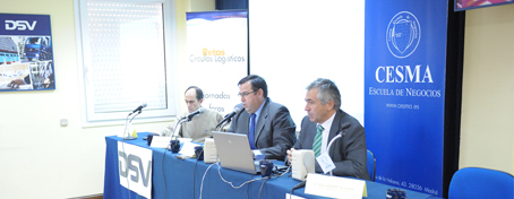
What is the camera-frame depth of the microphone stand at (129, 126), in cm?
354.9
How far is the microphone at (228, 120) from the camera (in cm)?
245.8
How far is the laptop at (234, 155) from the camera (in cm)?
218.2
